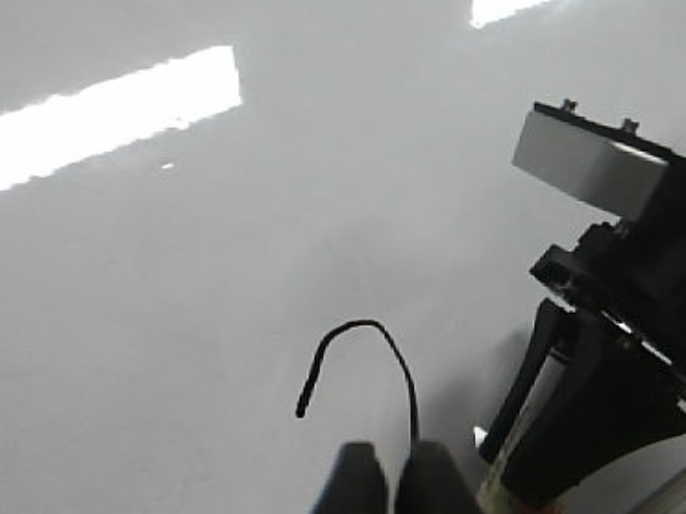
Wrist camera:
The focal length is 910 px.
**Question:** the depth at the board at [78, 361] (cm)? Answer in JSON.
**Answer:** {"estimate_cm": 36.0}

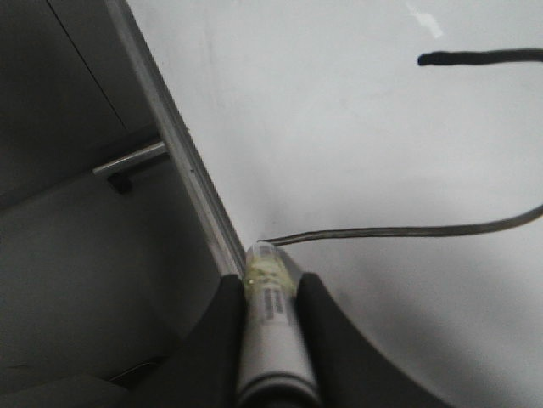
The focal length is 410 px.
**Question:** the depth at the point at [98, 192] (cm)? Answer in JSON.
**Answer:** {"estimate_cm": 122.5}

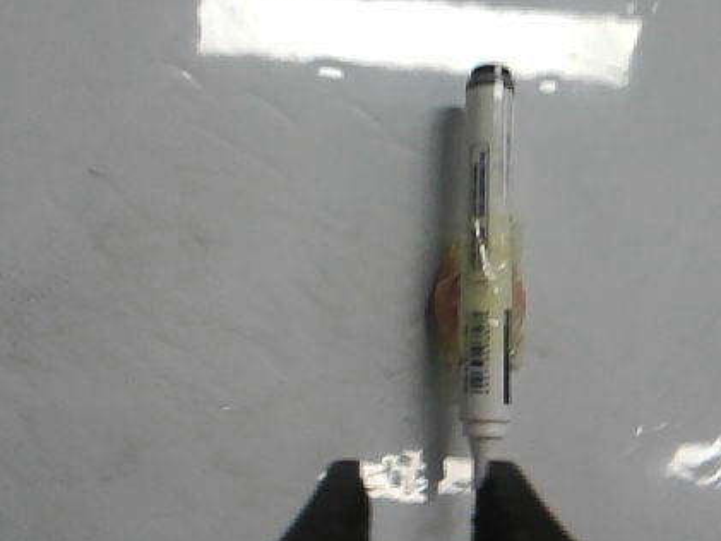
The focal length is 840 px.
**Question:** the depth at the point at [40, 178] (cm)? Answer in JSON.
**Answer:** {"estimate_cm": 23.7}

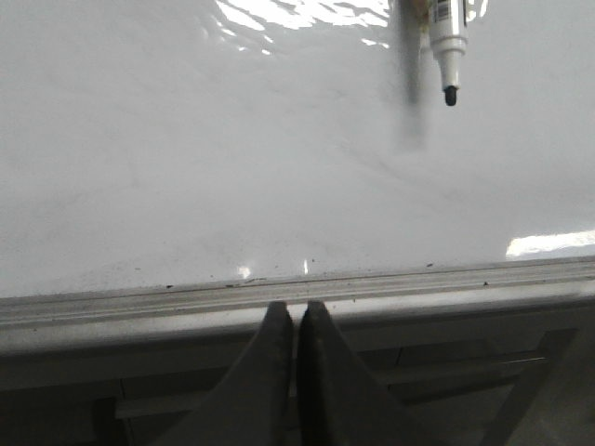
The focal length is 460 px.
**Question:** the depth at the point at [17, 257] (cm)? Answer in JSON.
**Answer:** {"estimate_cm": 16.7}

